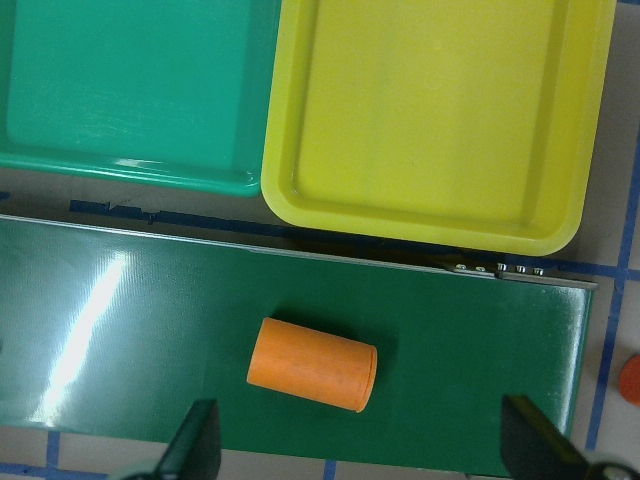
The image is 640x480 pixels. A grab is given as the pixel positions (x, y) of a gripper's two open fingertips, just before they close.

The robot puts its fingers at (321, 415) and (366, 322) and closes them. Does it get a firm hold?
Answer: Yes

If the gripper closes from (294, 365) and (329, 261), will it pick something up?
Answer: No

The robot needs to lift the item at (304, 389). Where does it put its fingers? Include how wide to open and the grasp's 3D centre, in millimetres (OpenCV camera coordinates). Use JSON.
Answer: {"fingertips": [[300, 406], [324, 316]], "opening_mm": 68, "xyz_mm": [-7, 87, 331]}

